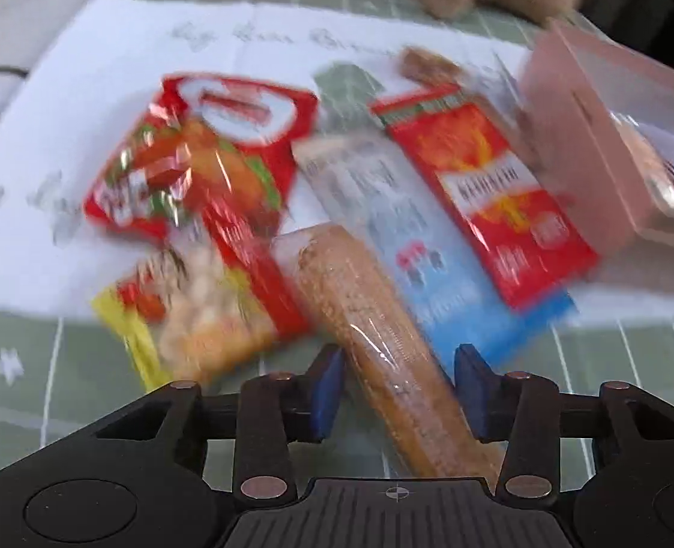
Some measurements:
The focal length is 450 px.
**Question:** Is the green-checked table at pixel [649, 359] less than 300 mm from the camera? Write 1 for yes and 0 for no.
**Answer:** 1

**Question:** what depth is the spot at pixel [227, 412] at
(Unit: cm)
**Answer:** 9.5 cm.

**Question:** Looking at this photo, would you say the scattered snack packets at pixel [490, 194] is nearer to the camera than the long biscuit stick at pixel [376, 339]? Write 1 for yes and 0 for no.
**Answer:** 0

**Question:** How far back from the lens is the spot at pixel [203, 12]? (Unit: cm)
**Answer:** 32.3 cm.

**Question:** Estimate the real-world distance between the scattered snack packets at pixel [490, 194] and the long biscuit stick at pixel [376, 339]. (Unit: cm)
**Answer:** 11.0 cm.

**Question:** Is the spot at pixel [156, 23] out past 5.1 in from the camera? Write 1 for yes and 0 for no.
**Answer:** 1

